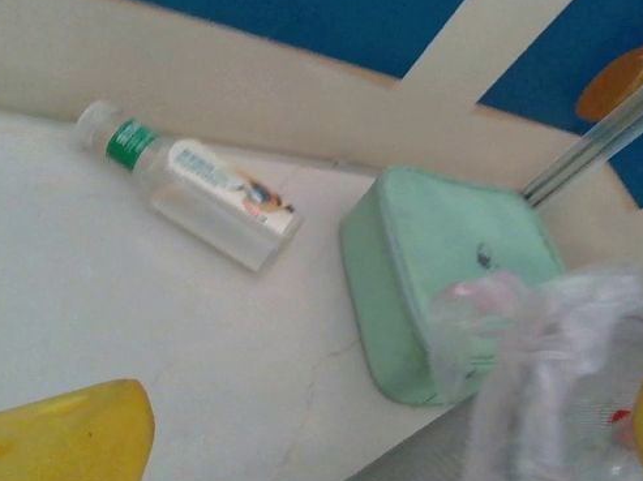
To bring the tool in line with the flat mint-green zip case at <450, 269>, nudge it right.
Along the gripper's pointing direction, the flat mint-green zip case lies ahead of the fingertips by 36.0 centimetres.
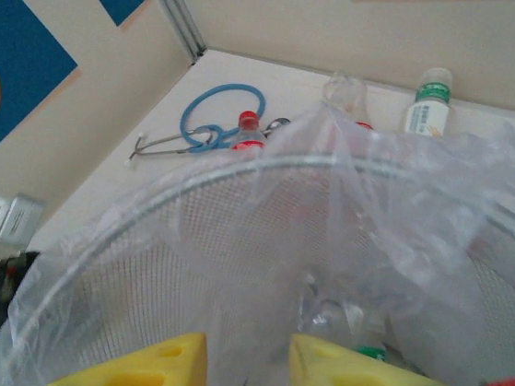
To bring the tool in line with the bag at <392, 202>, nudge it right.
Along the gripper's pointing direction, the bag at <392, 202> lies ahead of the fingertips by 7.4 centimetres.
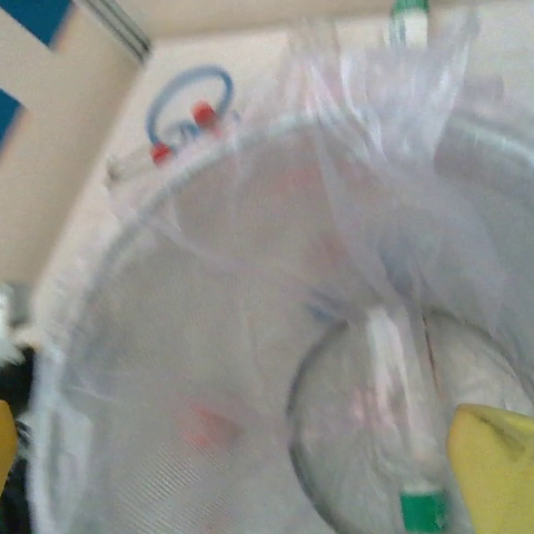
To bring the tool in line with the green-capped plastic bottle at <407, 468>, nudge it right.
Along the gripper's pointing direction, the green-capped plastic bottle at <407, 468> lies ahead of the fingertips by 18.8 centimetres.
